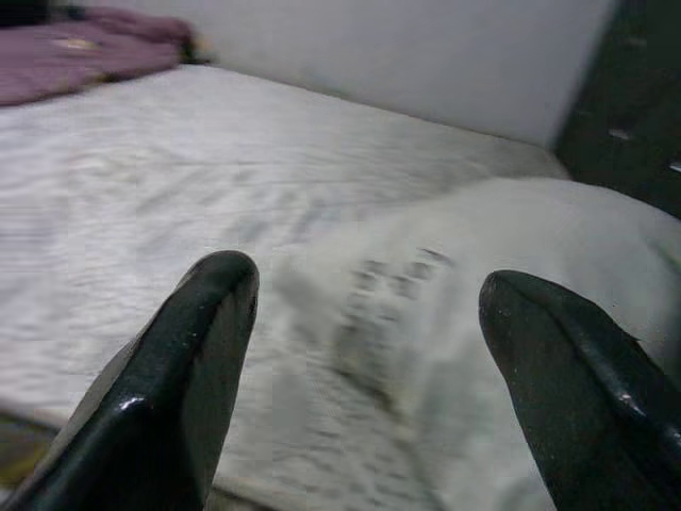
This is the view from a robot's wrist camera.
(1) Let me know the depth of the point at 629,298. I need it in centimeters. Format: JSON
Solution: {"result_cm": 37.6}
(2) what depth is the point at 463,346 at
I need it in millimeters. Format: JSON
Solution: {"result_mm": 327}
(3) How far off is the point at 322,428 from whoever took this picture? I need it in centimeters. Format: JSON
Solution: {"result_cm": 37.7}
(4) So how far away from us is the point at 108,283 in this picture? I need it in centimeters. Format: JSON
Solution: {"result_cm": 48.1}
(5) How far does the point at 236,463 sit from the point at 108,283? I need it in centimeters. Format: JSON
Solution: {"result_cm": 26.3}
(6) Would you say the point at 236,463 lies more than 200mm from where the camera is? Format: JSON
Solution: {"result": true}
